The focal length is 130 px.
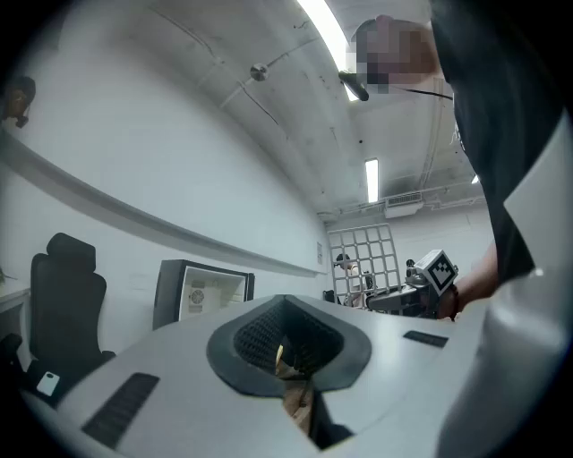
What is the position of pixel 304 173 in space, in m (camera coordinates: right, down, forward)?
(0.353, -1.023, 2.350)

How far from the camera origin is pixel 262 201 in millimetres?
1687

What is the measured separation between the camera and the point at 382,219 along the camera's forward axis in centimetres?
323.0

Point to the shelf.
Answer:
(362, 257)

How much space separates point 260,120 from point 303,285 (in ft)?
8.938

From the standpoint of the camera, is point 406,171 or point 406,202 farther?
point 406,202

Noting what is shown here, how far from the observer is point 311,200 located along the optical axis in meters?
3.053

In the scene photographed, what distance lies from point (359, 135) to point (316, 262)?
2551 millimetres

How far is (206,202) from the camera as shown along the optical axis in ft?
3.362

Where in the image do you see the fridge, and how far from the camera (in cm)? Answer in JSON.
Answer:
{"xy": [202, 291], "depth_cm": 65.3}

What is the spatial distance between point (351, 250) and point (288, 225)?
2.209 meters

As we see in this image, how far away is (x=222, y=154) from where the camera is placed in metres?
1.225

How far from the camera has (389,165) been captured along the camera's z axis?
7.106 feet

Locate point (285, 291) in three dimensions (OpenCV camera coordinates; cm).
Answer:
(-0.5, 91.5, 187.4)

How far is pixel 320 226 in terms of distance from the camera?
350.8 cm

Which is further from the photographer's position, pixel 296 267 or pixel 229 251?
pixel 296 267

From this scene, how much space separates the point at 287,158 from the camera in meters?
2.075

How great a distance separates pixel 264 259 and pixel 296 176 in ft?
5.419

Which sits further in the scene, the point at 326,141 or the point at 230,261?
the point at 326,141
